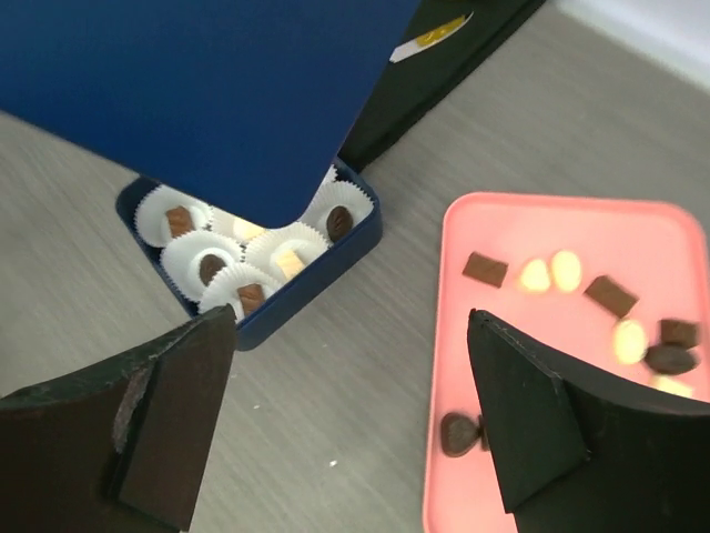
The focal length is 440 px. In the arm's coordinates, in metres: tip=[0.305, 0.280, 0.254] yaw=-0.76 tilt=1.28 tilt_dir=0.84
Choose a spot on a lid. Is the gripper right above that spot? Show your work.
Lid: at (230, 100)
Going straight down, the gripper lands at: (376, 396)
Error right in the picture: about -0.051 m
Error up in the picture: about 0.096 m
Picture right, in the arm's axes = (cos(yaw), sin(yaw)) = (cos(-0.76), sin(-0.76)) = (0.725, -0.689)
Picture up, in the arm's axes = (-sin(yaw), cos(yaw)) = (0.689, 0.725)
Move = error right * picture right + error up * picture up = -0.051 * (0.725, -0.689) + 0.096 * (0.689, 0.725) = (0.029, 0.105) m
Goal = tip + move = (0.305, 0.280) + (0.029, 0.105) = (0.334, 0.385) m
Distance to move = sqrt(0.029^2 + 0.105^2) = 0.109 m
Lined up (within 0.02 m)? 0.109 >= 0.02, so no
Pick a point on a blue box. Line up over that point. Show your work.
Blue box: at (363, 238)
Going straight down, the gripper lands at: (376, 396)
Error right in the picture: about -0.007 m
Error up in the picture: about 0.127 m
Picture right, in the arm's axes = (cos(yaw), sin(yaw)) = (cos(-0.76), sin(-0.76)) = (0.725, -0.689)
Picture up, in the arm's axes = (-sin(yaw), cos(yaw)) = (0.689, 0.725)
Move = error right * picture right + error up * picture up = -0.007 * (0.725, -0.689) + 0.127 * (0.689, 0.725) = (0.082, 0.097) m
Goal = tip + move = (0.305, 0.280) + (0.082, 0.097) = (0.387, 0.377) m
Distance to move = sqrt(0.082^2 + 0.097^2) = 0.127 m
Lined up before moving (within 0.02 m)? 0.127 >= 0.02, so no
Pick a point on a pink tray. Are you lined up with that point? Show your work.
Pink tray: at (641, 243)
Going straight down, the gripper lands at: (376, 396)
Error right in the picture: about 0.237 m
Error up in the picture: about 0.126 m
Picture right, in the arm's axes = (cos(yaw), sin(yaw)) = (cos(-0.76), sin(-0.76)) = (0.725, -0.689)
Picture up, in the arm's axes = (-sin(yaw), cos(yaw)) = (0.689, 0.725)
Move = error right * picture right + error up * picture up = 0.237 * (0.725, -0.689) + 0.126 * (0.689, 0.725) = (0.259, -0.072) m
Goal = tip + move = (0.305, 0.280) + (0.259, -0.072) = (0.564, 0.208) m
Distance to move = sqrt(0.259^2 + (-0.072)^2) = 0.269 m
Lined up (within 0.02 m)? 0.269 >= 0.02, so no
